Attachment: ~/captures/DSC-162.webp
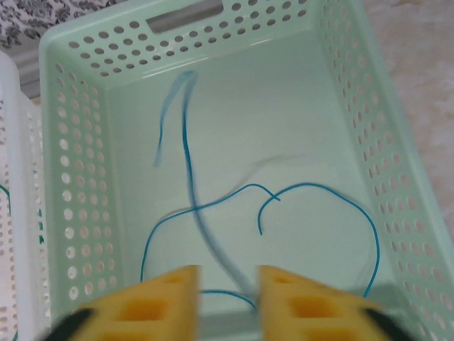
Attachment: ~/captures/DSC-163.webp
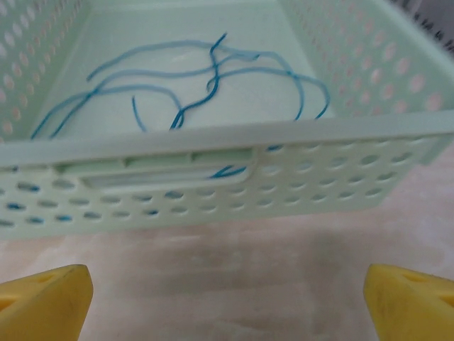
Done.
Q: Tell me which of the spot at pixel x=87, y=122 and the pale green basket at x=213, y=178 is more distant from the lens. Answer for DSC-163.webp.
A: The spot at pixel x=87, y=122
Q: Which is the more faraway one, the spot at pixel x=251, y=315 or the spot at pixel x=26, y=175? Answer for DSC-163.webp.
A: The spot at pixel x=251, y=315
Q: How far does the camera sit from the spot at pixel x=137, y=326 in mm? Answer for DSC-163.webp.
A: 133 mm
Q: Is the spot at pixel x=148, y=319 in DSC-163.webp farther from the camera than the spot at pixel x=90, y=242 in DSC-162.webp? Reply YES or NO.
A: NO
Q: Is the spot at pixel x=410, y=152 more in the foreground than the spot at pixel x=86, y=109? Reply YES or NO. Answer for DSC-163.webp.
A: YES
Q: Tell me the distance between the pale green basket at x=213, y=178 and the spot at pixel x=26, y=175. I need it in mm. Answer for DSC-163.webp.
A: 75 mm
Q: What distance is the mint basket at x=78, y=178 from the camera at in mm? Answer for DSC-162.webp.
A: 237 mm
